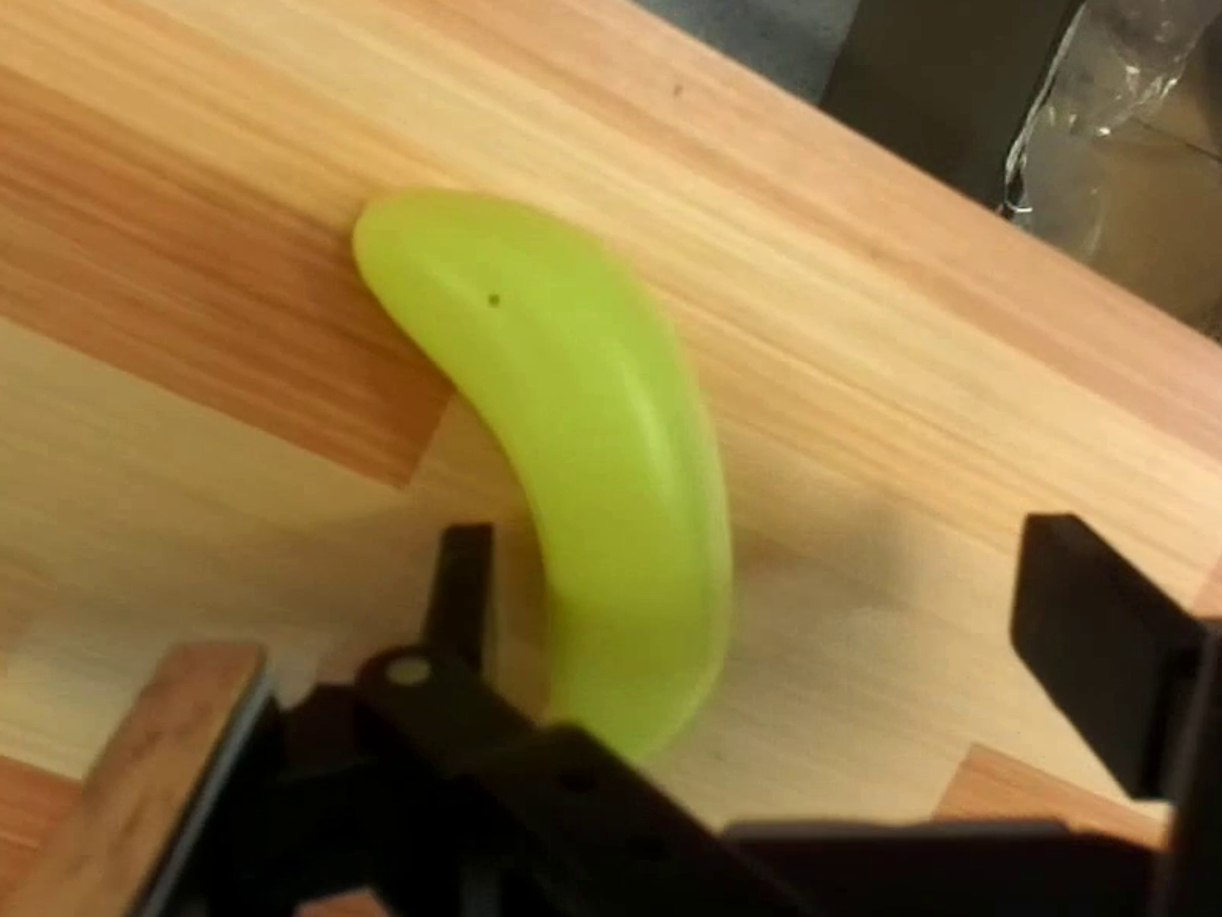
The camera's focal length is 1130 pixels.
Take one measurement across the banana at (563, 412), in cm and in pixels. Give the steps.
Actual size ≈ 8.1 cm
Opposite edges: (471, 195), (693, 714)
Apparent size = √((693 − 471)² + (714 − 195)²) = 564 px
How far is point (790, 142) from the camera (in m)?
0.170
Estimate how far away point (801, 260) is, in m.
0.174
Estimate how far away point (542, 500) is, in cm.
15.6
